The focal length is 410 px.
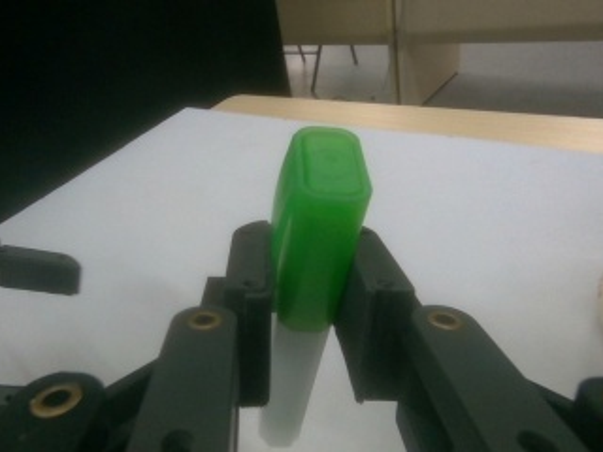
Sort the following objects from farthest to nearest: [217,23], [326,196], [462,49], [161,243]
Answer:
1. [462,49]
2. [217,23]
3. [161,243]
4. [326,196]

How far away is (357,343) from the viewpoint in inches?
3.18

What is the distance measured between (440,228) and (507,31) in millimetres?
1410

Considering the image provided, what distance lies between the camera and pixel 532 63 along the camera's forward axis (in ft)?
6.782

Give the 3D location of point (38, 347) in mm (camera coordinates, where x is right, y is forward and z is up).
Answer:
(-192, 281, -89)

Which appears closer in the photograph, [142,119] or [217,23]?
[142,119]

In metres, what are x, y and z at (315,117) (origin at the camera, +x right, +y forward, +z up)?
(0.017, 0.526, 0.138)

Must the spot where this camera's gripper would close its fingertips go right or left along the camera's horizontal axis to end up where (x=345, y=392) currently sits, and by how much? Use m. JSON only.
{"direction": "right", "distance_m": 0.025}

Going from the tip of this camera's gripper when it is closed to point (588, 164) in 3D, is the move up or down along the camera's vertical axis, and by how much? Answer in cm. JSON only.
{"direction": "up", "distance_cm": 5.2}

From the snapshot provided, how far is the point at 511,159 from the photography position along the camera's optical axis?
1.149 ft

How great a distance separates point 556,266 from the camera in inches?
10.24

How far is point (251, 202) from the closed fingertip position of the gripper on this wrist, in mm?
267

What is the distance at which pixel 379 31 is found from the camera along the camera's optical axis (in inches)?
64.89

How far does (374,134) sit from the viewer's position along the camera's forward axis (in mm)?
424

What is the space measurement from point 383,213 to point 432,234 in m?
0.043

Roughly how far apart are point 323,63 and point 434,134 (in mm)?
2334

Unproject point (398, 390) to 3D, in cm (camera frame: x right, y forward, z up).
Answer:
(1.9, 8.1, -3.2)

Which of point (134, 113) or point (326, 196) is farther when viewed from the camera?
point (134, 113)

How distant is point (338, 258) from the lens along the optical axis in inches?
3.27

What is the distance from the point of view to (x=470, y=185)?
1.099 feet

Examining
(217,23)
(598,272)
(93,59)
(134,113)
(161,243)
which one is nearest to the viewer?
(598,272)

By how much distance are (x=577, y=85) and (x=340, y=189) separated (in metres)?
2.169

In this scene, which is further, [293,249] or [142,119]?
[142,119]

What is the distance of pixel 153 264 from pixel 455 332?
300mm

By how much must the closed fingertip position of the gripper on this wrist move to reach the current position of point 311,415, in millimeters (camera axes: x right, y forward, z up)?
(7, 101, -92)

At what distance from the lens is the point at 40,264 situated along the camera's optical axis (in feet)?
0.664

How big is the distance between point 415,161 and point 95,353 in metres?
0.302
